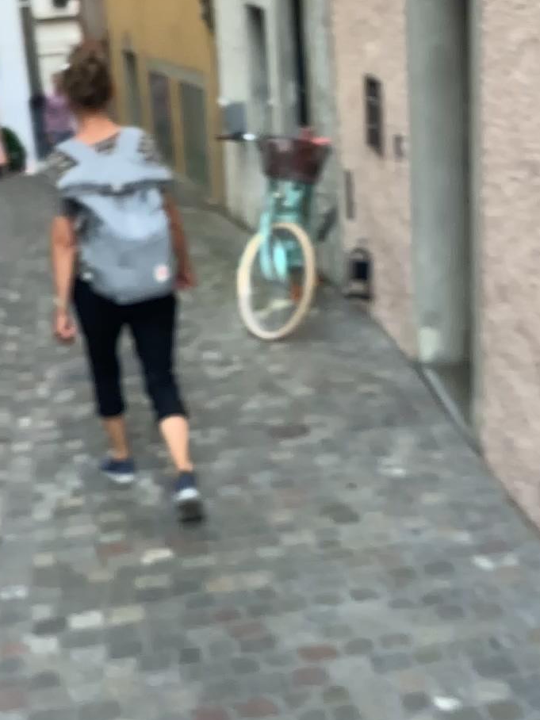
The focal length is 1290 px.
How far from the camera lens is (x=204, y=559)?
3.94 meters

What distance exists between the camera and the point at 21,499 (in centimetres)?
457

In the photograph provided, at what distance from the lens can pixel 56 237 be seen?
4165mm

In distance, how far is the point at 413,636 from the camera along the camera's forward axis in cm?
330

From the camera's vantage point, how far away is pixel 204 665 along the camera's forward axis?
325cm

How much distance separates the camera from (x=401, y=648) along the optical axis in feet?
10.6

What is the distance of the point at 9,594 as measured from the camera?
3.77 m

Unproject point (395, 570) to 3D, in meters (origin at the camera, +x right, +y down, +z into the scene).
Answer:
(0.36, 0.60, 3.72)

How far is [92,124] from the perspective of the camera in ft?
13.7

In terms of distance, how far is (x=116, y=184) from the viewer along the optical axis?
4.19 meters
